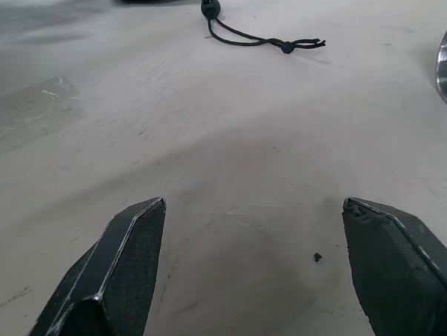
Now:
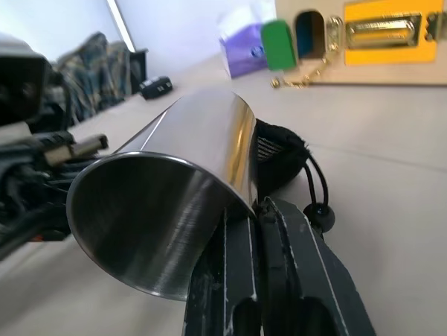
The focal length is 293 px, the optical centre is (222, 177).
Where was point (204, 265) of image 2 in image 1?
on the gripper
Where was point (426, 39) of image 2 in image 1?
out of view
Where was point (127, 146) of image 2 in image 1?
out of view
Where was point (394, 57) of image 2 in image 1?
out of view
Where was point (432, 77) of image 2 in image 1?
out of view
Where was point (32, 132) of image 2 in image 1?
out of view
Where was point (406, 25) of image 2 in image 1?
out of view
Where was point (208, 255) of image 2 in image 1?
on the gripper
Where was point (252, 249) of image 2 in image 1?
on the gripper
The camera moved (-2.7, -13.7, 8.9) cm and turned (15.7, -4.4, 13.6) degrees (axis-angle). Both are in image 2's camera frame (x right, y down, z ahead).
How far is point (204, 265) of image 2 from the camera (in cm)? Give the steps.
In image 1: it moves with the camera, so can't triangulate
Depth ≈ 6.5 cm
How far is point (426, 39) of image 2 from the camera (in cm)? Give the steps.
In image 1: out of view, so can't triangulate
Depth ≈ 32.1 cm
